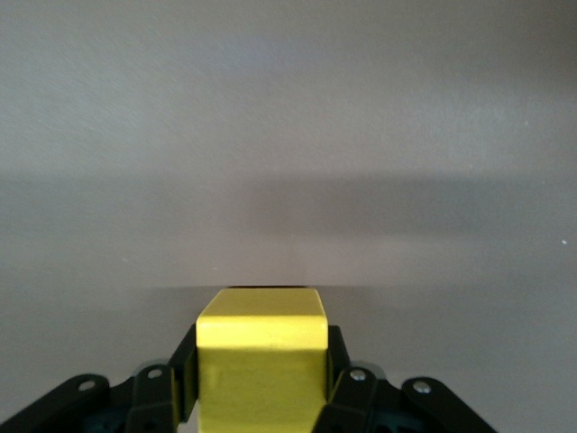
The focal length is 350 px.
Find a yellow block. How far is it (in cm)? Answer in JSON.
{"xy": [261, 337], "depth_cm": 13.2}
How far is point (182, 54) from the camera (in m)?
0.16
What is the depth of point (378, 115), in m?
0.17
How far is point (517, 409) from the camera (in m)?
0.20
